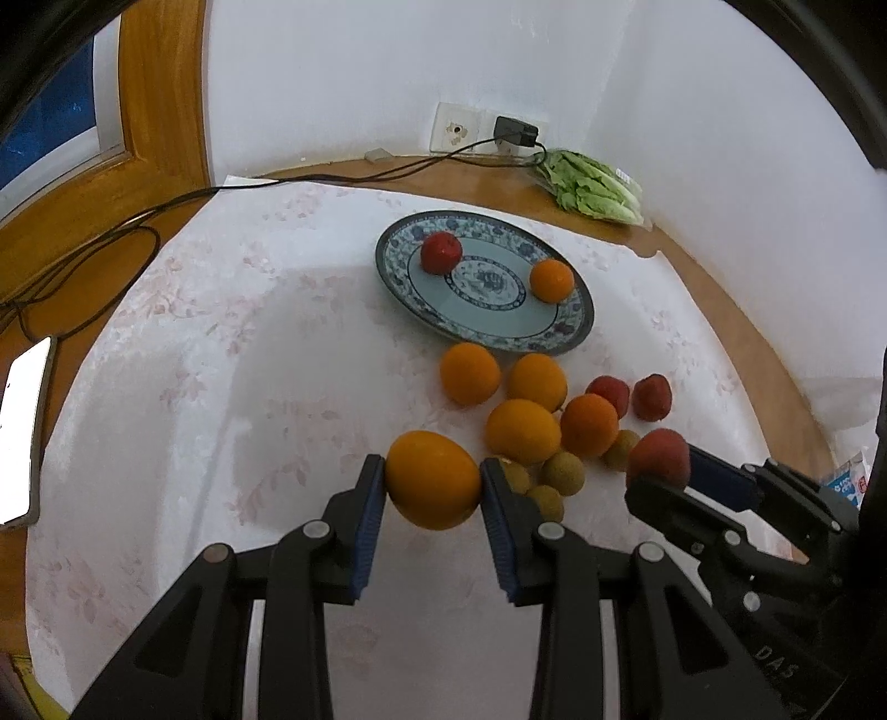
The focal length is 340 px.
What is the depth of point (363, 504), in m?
0.089
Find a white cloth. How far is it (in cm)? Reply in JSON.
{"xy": [235, 393], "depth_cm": 16.6}
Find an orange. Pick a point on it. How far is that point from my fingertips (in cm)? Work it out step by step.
Where the fingertips would meet: at (429, 468), depth ≈ 13.1 cm
Orange: at (432, 481), depth ≈ 10.3 cm
Forward = object depth − fingertip depth = 10.3 − 13.1 = -2.8 cm
Right of the fingertips ≈ 0.1 cm
Down from the fingertips ≈ -0.3 cm
Total distance = √(forward² + right² + down²) = √((-2.8)² + 0.1² + (-0.3)²) = 2.8 cm
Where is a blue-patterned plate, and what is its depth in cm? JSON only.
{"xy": [485, 303], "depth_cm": 24.1}
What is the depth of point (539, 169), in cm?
42.0
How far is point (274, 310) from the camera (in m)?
0.205
